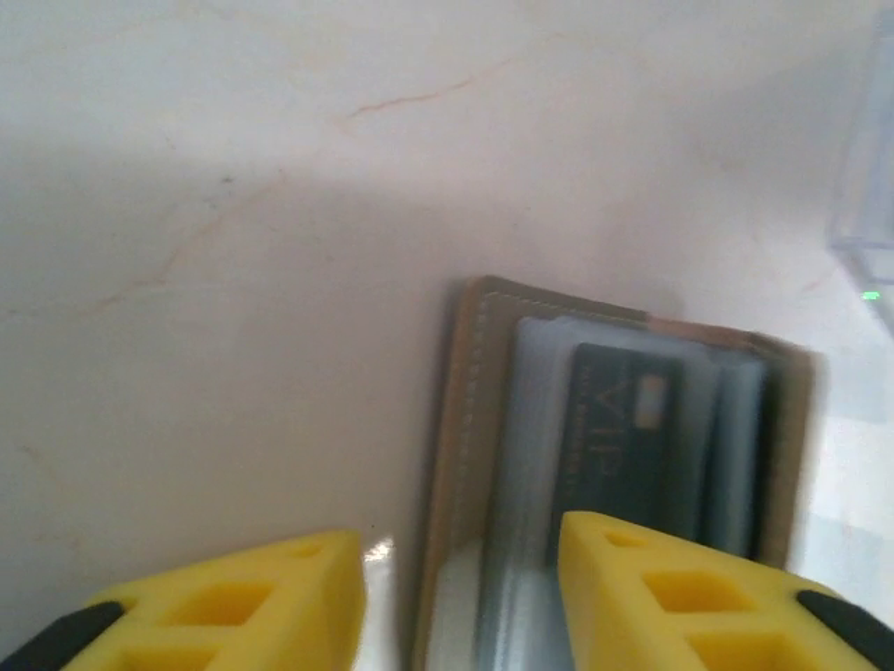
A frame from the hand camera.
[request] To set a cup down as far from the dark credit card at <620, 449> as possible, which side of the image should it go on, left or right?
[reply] Left.
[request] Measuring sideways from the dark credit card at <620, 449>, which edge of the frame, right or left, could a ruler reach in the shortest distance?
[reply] Right.
